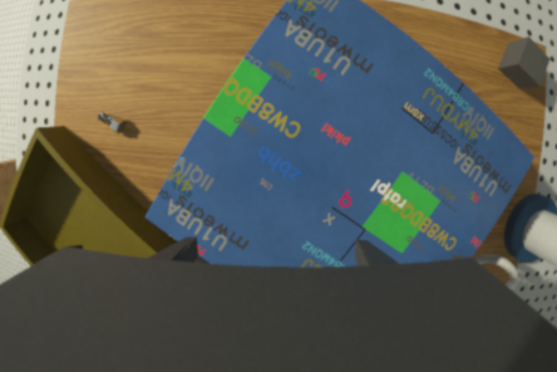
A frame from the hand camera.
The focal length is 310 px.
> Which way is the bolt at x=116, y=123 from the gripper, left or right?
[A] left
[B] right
A
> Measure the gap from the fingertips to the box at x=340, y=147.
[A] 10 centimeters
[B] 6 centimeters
A
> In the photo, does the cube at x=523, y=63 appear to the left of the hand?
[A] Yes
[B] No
B
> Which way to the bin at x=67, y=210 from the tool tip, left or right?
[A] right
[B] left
B
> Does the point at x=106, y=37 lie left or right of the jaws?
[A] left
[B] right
A
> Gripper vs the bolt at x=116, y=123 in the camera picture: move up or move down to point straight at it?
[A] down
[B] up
B
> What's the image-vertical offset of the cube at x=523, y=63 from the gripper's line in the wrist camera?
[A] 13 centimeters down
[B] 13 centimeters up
B
